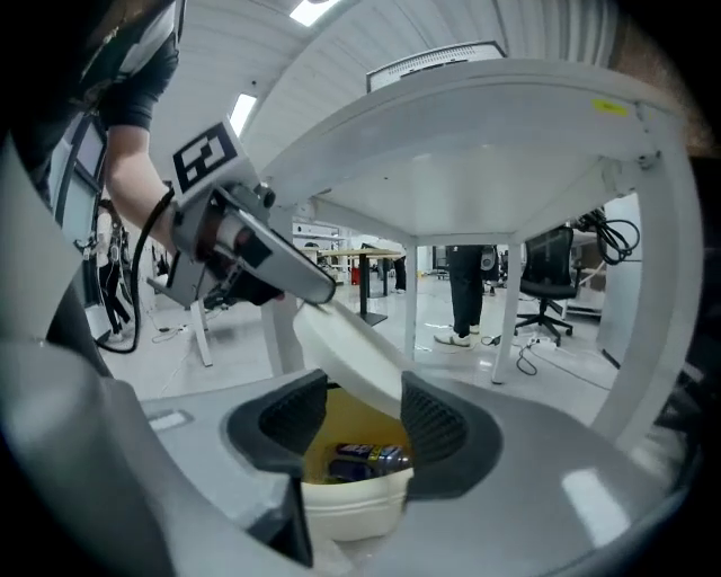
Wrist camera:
Could you estimate how far point <478, 162> is from the camera? Roughly is fine. Answer in a sentence. -> Point <478, 162> sits about 19 centimeters away.
What's the camera depth reading for point <409, 274>? Roughly is fine. Answer in a sentence. -> It's about 88 centimeters away.
Tell me which of point <416, 147> and point <245, 361> sits nearer to the lens. Answer in a sentence. -> Point <416, 147> is the nearer one.
From where the camera stands, is point <460, 318> or point <345, 143> closer? Answer in a sentence. -> That would be point <345, 143>.
Measure how far point <478, 162> and point <245, 361> are from each other. Roughly is fine. Tell me briefly. -> About 146 centimeters, straight-line.
